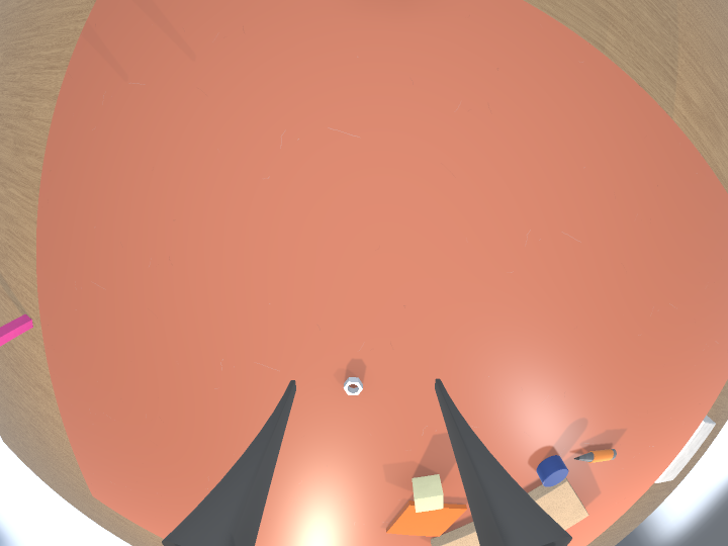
Estimate depth: the cylinder at column 552, row 470.
[1] 562 millimeters
[2] 306 millimeters
[3] 1032 millimeters
[4] 1895 millimeters
=> 2
At what distance from the camera does the spot at pixel column 607, row 352 appear?
[1] 285 millimeters
[2] 83 millimeters
[3] 126 millimeters
[4] 189 millimeters
=> 1
The block at column 428, row 492 — depth?
[1] 306 millimeters
[2] 500 millimeters
=> 1
depth of the nut at column 353, row 390
[1] 291 millimeters
[2] 82 millimeters
[3] 44 millimeters
[4] 155 millimeters
=> 1
